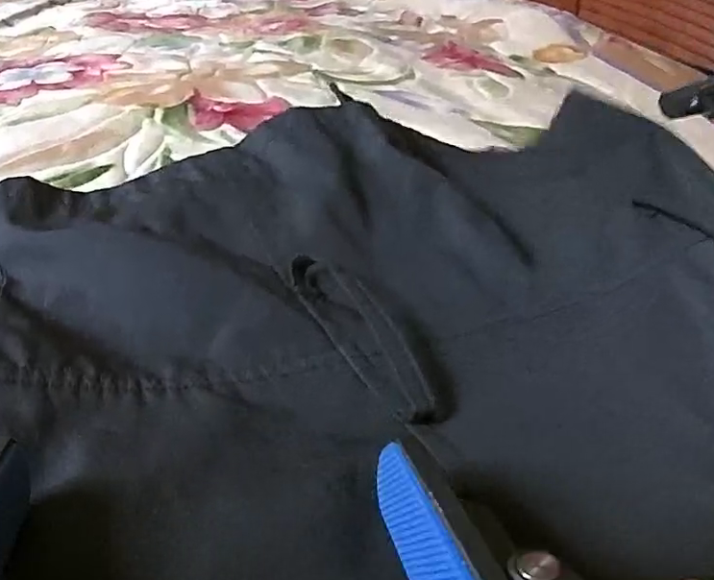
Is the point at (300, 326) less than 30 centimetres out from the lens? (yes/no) yes
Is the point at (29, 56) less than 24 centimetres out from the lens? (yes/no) no
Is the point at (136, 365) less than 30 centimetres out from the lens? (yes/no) yes
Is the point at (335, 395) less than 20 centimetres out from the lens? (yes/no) yes
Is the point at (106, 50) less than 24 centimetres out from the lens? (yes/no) no
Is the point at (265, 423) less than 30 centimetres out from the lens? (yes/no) yes
